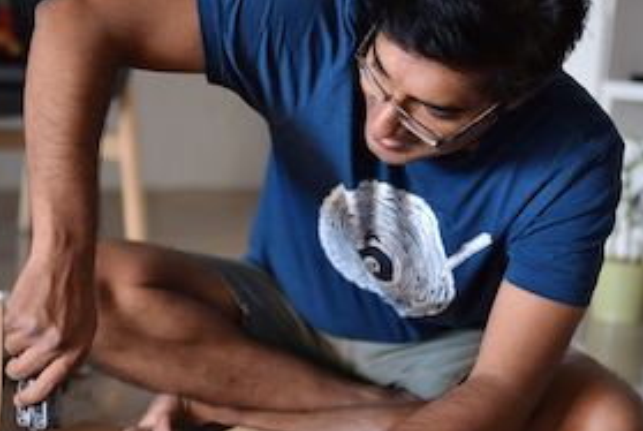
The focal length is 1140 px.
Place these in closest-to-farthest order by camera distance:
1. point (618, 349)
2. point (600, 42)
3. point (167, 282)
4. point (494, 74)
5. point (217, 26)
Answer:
1. point (494, 74)
2. point (217, 26)
3. point (167, 282)
4. point (618, 349)
5. point (600, 42)

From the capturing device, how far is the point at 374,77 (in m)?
1.03

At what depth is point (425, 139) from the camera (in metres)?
1.04

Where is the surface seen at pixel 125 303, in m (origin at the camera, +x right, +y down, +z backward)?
(-0.24, 0.11, -1.39)

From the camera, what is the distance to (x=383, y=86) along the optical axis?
1.02 m

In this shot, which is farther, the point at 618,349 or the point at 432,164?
the point at 618,349

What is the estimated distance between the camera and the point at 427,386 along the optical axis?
1.37 meters

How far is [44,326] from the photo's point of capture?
0.96m

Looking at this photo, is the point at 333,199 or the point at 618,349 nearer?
the point at 333,199

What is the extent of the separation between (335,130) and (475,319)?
0.32 metres

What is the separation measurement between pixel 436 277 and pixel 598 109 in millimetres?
250

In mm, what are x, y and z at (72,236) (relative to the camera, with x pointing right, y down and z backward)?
(-223, 19, -1009)

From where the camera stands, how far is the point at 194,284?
4.77ft

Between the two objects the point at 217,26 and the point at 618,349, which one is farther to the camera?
the point at 618,349

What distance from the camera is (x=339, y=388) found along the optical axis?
4.55ft

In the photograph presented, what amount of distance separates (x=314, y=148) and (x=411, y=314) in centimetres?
24

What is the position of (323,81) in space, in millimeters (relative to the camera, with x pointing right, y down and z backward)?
(2, -140, -1206)

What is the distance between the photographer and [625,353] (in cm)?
234

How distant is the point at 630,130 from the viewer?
9.64 ft

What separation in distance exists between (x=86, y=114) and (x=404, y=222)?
0.36 m

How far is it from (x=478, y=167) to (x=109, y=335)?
52 centimetres

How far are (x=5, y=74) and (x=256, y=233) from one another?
1441 mm

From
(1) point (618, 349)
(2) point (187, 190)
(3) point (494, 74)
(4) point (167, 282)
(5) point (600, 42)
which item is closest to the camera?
(3) point (494, 74)
